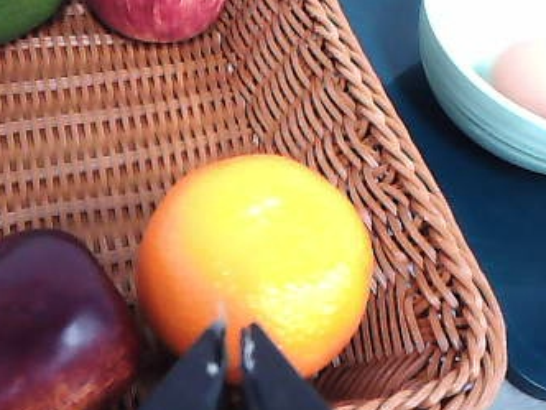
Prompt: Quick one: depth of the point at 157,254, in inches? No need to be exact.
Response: 9 inches

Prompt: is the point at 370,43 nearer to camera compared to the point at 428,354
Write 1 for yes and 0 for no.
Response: 0

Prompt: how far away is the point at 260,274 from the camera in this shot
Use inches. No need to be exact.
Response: 9 inches

